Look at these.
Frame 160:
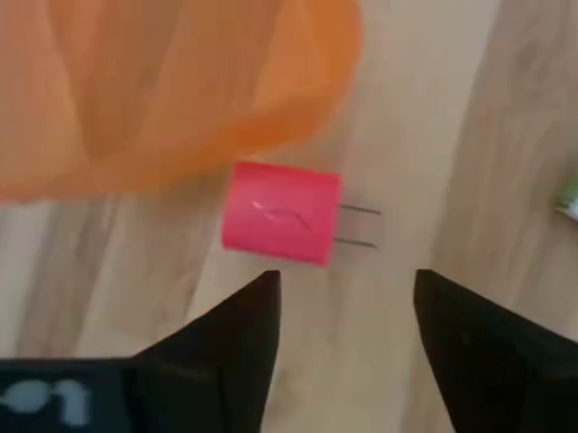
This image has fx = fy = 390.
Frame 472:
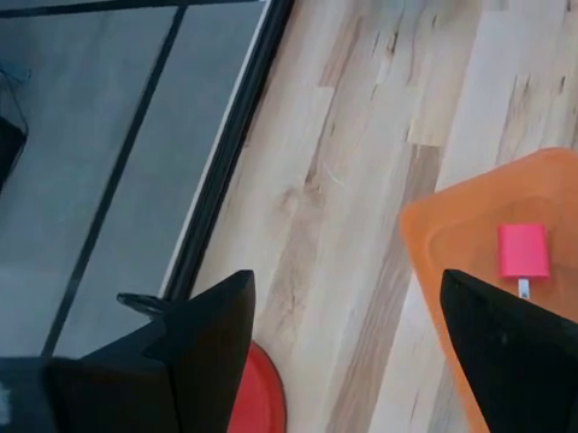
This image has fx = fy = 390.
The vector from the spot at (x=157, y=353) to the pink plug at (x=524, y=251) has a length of 28.0 centimeters.
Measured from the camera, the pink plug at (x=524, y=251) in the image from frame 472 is 26.8 centimeters away.
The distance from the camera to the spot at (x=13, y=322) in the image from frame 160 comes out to 18.3 centimeters.
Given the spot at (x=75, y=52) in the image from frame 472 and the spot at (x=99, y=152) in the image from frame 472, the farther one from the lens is the spot at (x=75, y=52) in the image from frame 472.
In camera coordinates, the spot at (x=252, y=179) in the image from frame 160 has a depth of 13.6 centimeters.
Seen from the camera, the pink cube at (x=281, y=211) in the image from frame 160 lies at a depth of 13.3 centimeters.
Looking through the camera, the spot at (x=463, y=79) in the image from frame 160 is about 15.8 centimeters away.
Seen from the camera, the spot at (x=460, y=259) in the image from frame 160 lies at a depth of 15.7 centimeters.
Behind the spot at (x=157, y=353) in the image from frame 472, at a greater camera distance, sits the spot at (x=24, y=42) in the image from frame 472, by 271.2 centimeters.
